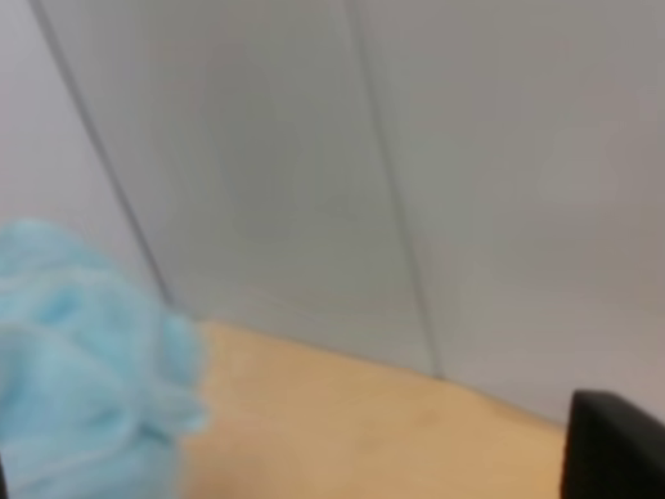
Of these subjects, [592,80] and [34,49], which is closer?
[592,80]

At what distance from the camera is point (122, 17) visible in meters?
0.735

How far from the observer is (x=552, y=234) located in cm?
54.8

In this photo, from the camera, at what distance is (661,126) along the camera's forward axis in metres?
0.452

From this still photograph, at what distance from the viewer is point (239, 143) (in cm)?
72.3

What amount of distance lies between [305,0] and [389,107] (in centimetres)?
9.6

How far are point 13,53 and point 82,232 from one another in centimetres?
20.0

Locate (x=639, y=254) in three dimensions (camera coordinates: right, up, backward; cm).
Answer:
(19.8, -0.3, -51.0)

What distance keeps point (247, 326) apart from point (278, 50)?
1.260 feet

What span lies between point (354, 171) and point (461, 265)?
115mm

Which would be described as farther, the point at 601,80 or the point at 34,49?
the point at 34,49

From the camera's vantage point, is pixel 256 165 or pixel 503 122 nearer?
pixel 503 122

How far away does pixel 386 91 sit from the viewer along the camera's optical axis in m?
0.575

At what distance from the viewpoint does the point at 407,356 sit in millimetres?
751

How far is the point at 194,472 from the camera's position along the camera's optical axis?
73.1cm

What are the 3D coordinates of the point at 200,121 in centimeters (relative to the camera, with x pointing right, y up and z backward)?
(-12.3, 11.9, -74.3)

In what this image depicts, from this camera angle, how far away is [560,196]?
525 millimetres

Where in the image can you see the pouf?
(39, 395)
